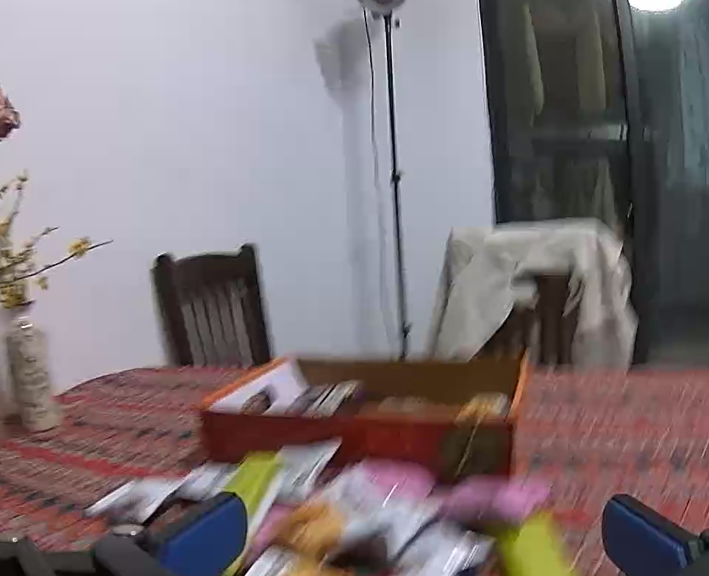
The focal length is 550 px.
Depth-wise, point <680, 262> or point <640, 101>: which comes first?
point <640, 101>
Depth-wise, point <399, 322> or point <698, 432>: which comes first?
point <698, 432>
Depth-wise, point <571, 38> or point <646, 416>: which comes first?
point <646, 416>
I'd like the distance from the camera to point <264, 39>. (in cm)
161
How far do you reckon point <571, 38> is from point <640, 101> in cm?
65
Not the pixel distance, the real one: how far is point <680, 262> from point <698, 432> in cm?
216
What is the distance between point <264, 39> and point <399, 322>, measured point to point in cm?
111
